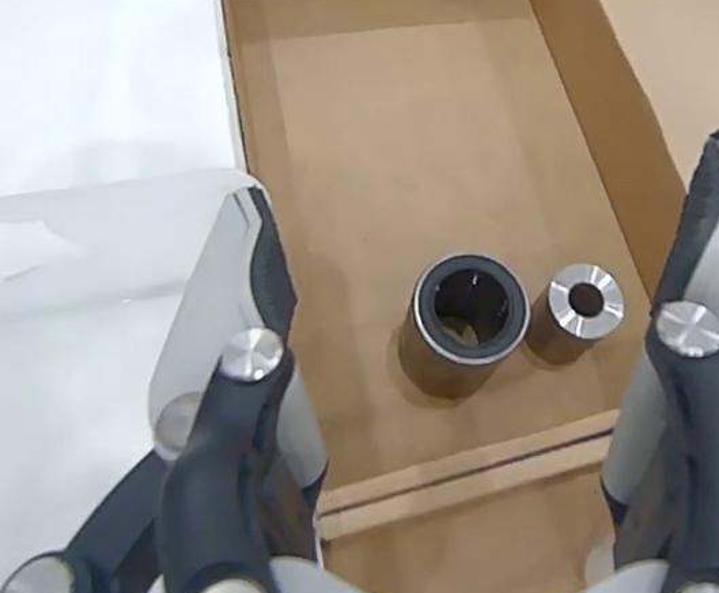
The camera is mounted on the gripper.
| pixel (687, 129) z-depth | 0.328 m |
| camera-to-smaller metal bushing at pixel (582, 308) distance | 0.316 m |
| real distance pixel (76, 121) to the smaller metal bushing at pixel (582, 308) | 0.296 m |
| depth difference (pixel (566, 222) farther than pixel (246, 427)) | 0.283 m |
